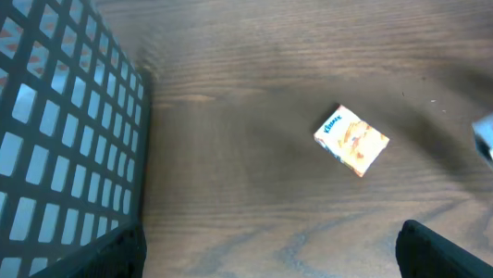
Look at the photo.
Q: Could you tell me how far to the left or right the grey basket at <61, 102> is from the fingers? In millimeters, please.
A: 166 millimeters left, approximately.
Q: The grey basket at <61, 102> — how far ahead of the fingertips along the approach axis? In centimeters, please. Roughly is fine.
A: 15 centimeters more.
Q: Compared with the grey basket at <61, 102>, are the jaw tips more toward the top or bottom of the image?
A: The jaw tips are closer to the bottom edge than the grey basket at <61, 102>.
